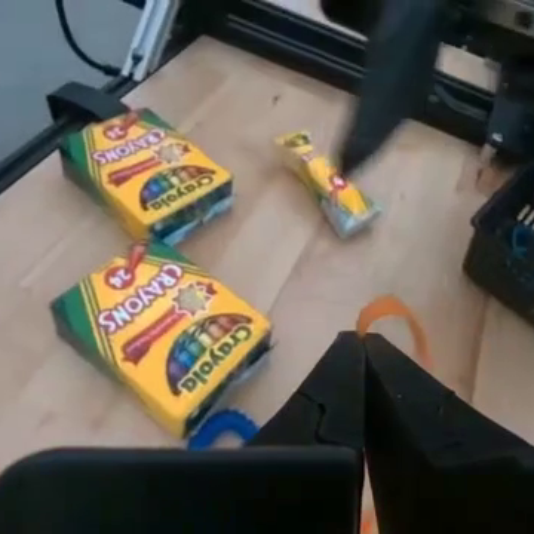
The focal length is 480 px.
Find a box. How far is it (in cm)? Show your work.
Position in the image: (152, 319)
Endpoints: (97, 271), (229, 384)
Size in the image = sqrt((229 - 97)^2 + (384 - 271)^2) = 174 px
Actual size ≈ 9.7 cm
Depth = focal length * actual size / size in the image = 480 * 9.7 / 174 = 26.8 cm
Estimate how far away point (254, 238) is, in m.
0.337
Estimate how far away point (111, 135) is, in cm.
32.9
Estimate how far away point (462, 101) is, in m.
0.485
